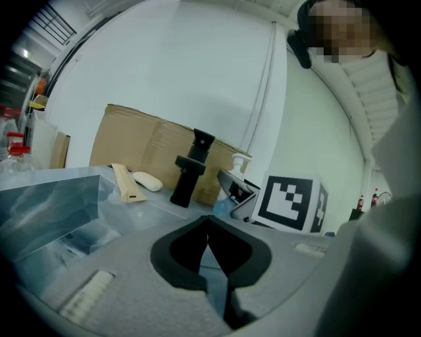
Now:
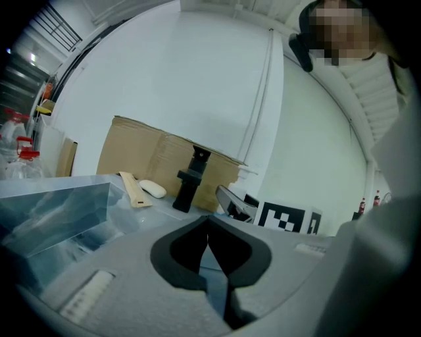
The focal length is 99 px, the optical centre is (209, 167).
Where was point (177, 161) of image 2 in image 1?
[175, 150]
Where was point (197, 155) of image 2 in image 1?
[198, 142]
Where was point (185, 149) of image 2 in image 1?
[183, 137]
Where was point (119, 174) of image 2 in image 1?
[111, 166]
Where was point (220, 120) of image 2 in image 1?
[222, 107]
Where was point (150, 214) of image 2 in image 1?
[145, 210]
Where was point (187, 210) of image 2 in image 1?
[186, 205]
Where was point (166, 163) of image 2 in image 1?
[163, 153]
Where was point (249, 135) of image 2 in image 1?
[253, 125]
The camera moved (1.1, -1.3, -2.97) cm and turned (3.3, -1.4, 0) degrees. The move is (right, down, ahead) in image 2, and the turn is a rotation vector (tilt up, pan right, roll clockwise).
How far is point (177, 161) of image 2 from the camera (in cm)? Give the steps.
Same point in image 1: (175, 150)
Lens distortion: small
Corrected for the turn = (175, 150) rotated by (-3.3, 1.4, 0) degrees = (178, 156)
Parallax in y = 156 - 161 = -5 px, too small to triangulate
Depth by eye ≈ 33.1 cm
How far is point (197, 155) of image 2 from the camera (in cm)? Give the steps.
Same point in image 1: (198, 142)
Lens distortion: small
Corrected for the turn = (198, 142) rotated by (-3.3, 1.4, 0) degrees = (201, 148)
Parallax in y = 148 - 155 = -7 px, too small to triangulate
Depth by eye ≈ 25.5 cm
